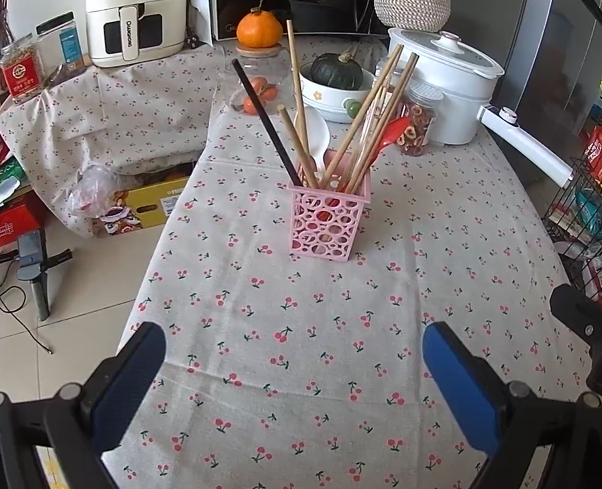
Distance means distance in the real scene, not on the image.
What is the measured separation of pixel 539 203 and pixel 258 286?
117.0 cm

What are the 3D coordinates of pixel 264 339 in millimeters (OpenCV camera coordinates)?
(-35, 91, 283)

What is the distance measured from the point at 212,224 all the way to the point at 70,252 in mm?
550

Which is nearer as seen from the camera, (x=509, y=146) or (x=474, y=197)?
(x=474, y=197)

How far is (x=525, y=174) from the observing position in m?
0.90

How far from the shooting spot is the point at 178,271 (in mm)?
322

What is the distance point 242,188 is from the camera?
1.342 ft

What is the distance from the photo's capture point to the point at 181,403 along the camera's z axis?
9.10 inches

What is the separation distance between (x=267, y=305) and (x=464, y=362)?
0.24 metres

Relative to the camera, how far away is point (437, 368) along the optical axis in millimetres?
97

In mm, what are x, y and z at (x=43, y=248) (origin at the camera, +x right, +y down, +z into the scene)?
(-613, 15, 544)

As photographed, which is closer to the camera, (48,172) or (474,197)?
(474,197)

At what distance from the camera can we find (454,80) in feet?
1.33

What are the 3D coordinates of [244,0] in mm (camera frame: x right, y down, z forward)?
(-109, -483, 460)

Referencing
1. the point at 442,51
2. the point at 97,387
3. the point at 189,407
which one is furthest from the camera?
the point at 442,51

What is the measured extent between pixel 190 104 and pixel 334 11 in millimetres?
402

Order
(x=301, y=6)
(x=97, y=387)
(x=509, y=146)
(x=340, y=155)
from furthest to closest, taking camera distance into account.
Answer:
(x=509, y=146)
(x=301, y=6)
(x=340, y=155)
(x=97, y=387)

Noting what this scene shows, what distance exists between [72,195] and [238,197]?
0.42 metres

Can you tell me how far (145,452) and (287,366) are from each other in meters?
0.15

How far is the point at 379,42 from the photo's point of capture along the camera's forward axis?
2.264 feet

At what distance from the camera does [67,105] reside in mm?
458

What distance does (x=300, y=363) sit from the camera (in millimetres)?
270

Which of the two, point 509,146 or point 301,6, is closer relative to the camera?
point 301,6
